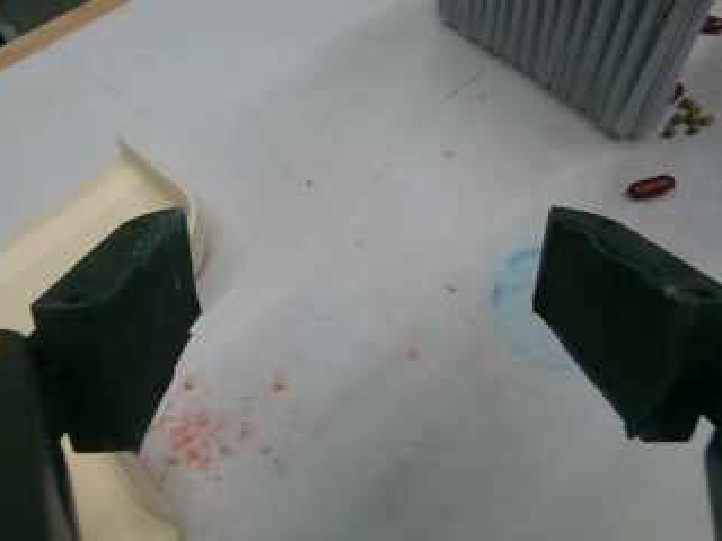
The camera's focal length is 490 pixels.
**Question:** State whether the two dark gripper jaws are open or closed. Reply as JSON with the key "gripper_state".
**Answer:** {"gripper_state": "open"}

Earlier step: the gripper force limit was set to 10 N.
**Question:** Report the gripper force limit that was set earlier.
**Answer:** 10 N

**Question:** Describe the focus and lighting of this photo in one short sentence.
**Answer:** The photo is slightly soft and grainy, with fairly dim, even lighting.

**Question:** The lone bean at (650, 188) — depth, in inches?
**Answer:** 7.4 inches

**Question:** From the camera's point of view, is pixel (10, 276) or pixel (463, 30) farther away?
**Answer:** pixel (463, 30)

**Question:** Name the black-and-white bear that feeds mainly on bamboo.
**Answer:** Giant panda

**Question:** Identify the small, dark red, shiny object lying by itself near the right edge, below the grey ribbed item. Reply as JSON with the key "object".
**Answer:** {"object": "red bean"}

